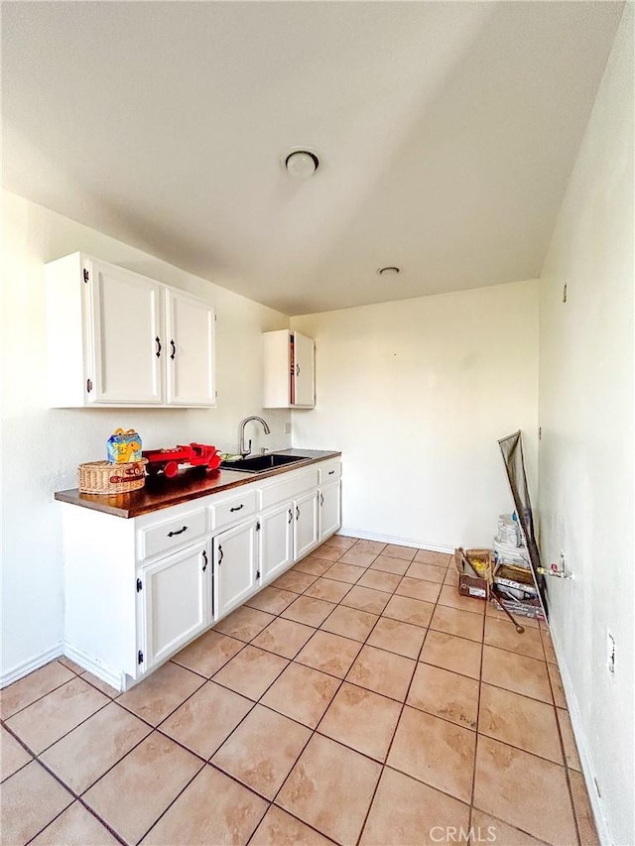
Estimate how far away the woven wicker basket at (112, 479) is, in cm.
177.8
